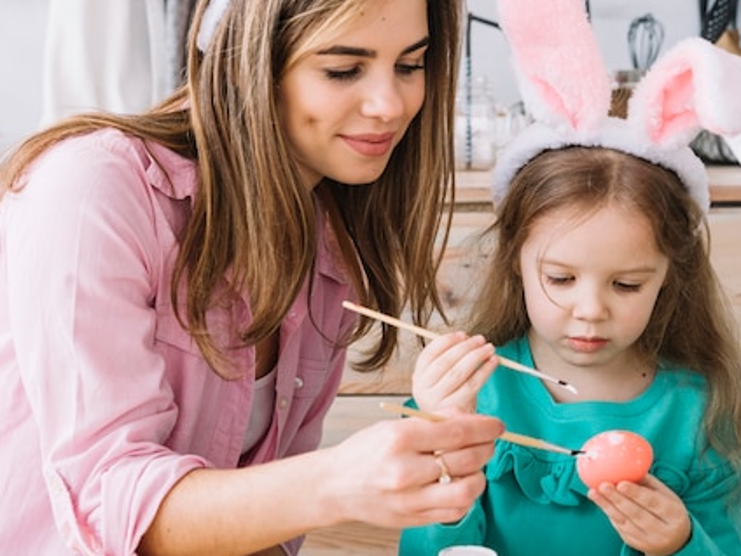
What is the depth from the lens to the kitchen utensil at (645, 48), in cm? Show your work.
Edge pixels: (642, 14), (642, 75)
Real size parallel to the image plane ≈ 14.0 cm
Size in the image = 75 - 14 = 61 px
Focal length ≈ 1280 px
Distance = focal length × real size / size in the image = 1280 × 14.0 / 61 = 293.8 cm
